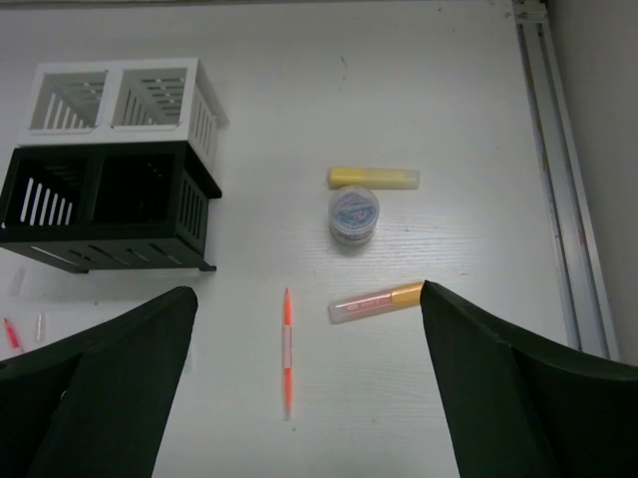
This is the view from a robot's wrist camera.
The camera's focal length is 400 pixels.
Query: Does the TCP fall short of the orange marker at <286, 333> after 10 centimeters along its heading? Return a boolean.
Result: true
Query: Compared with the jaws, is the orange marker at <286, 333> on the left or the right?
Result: left
